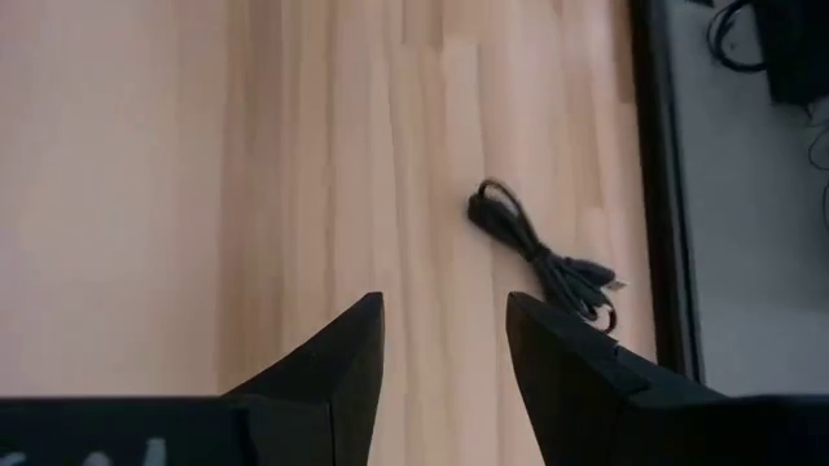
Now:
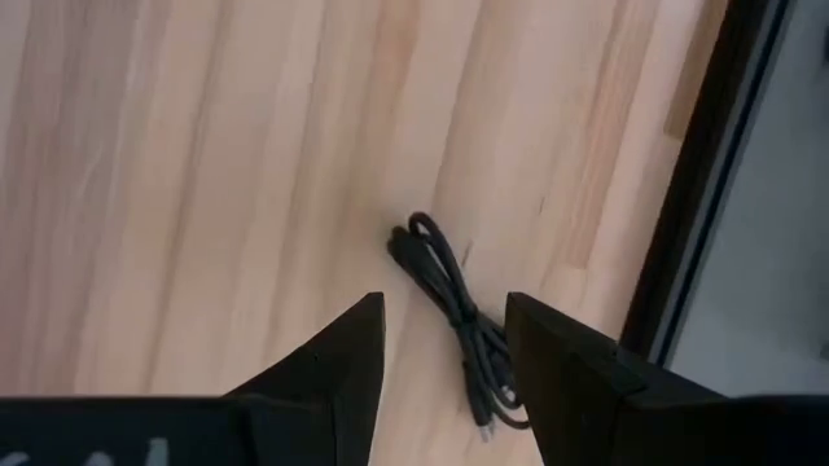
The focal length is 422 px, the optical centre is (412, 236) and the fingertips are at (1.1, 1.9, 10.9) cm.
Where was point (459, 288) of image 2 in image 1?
[530, 229]
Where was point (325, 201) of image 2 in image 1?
[418, 187]
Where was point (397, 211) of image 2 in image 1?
[466, 186]
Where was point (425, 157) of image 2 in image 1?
[471, 144]
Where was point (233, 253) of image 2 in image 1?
[367, 234]
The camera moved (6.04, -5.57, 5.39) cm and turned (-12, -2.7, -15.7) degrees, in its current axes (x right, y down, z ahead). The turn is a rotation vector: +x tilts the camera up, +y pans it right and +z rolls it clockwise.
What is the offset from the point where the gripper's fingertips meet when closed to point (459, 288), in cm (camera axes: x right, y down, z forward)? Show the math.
In image 1: (530, 229)
Lens distortion: small
With the camera's turn undone = (530, 229) rotated by (12, 2.7, 15.7) degrees = (564, 176)
Shift in y = 176 - 288 = -112 px
Pixels from centre = 176 - 236 = -60 px
Depth = (focal length × move down - pixels from centre × move ahead) / shift = (422 × (-5.57) - (-60) × 5.39) / (-112) = (-2350.54 - (-323.4)) / (-112) = -2027.14 / (-112) = 18.1 cm
Right of the camera = (x - centre x) × depth / focal length = (459 - 412) × 18.1 / 422 = 2.0 cm
Down from the camera = (y - centre y) × depth / focal length = (288 - 236) × 18.1 / 422 = 2.2 cm
Offset = (right, down, depth) - fingertips = (2.0, 2.2, 18.1) - (1.1, 1.9, 10.9) = (0.9, 0.3, 7.2) cm
Between the fingers? no
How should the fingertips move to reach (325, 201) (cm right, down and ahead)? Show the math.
In image 1: (418, 187)
Lens distortion: small
With the camera's turn undone = (418, 187) rotated by (12, 2.7, 15.7) degrees = (465, 101)
Shift in x = 465 - 325 = 140 px
Pixels from centre = 465 - 412 = 53 px
Depth = (focal length × move right - pixels from centre × move ahead) / shift = (422 × 6.04 - 53 × 5.39) / 140 = (2548.88 - 285.67) / 140 = 2263.21 / 140 = 16.2 cm
Right of the camera = (x - centre x) × depth / focal length = (325 - 412) × 16.2 / 422 = -3.3 cm
Down from the camera = (y - centre y) × depth / focal length = (201 - 236) × 16.2 / 422 = -1.3 cm
Offset = (right, down, depth) - fingertips = (-3.3, -1.3, 16.2) - (1.1, 1.9, 10.9) = (-4.4, -3.2, 5.3) cm
Between the fingers? no
